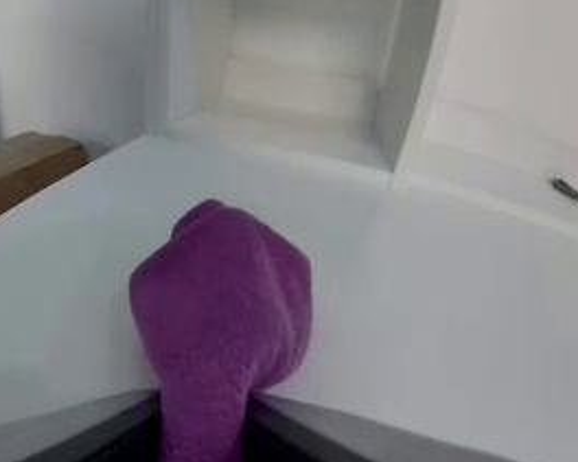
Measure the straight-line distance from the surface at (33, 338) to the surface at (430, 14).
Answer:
15.8 in.
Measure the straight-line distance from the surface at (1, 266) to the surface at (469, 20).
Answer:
25.2 in.
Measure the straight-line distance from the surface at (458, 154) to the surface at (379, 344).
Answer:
17.2 in.
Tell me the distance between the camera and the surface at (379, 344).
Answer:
6.6 in.
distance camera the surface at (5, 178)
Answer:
14.8 in.
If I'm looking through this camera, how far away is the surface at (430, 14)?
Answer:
11.5 in.
